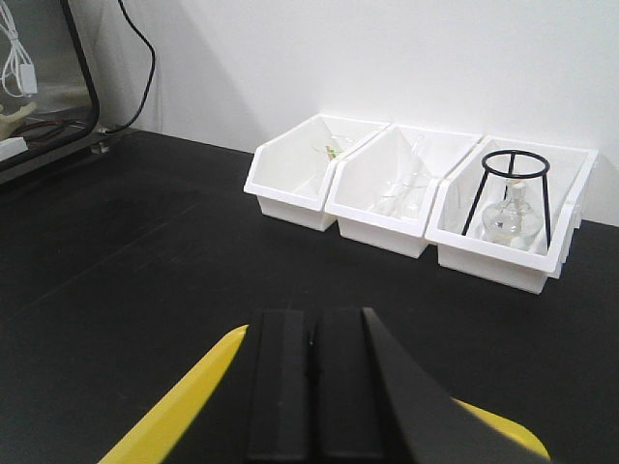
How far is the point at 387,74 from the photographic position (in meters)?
0.81

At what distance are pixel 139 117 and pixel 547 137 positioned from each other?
3.201 ft

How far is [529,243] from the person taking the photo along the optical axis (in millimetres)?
657

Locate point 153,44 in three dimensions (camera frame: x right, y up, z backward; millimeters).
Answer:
(-354, 390, -1097)

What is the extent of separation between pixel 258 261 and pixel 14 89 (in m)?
0.67

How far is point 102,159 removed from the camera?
112.6 cm

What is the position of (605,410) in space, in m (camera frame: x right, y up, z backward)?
(0.278, -0.183, -0.450)

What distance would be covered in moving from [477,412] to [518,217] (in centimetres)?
32.2

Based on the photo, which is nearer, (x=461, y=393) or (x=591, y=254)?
(x=461, y=393)

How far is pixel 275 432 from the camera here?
7.1 cm

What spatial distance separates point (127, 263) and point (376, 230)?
1.260ft

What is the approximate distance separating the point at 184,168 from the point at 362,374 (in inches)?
39.36

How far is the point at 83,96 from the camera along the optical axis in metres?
1.08

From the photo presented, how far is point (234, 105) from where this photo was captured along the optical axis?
104.4 centimetres

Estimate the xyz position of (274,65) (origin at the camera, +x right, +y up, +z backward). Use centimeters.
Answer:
(-6.7, 29.4, -93.3)

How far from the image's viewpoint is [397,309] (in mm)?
592

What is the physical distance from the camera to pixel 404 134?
2.716 ft

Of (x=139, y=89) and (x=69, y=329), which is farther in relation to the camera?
(x=139, y=89)

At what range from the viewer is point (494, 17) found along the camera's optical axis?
674mm

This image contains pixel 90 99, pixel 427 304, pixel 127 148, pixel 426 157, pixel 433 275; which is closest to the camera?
pixel 427 304

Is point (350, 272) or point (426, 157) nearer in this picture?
point (350, 272)

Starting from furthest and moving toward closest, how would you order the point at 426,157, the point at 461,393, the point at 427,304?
the point at 426,157 → the point at 427,304 → the point at 461,393

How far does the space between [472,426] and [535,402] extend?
464 mm
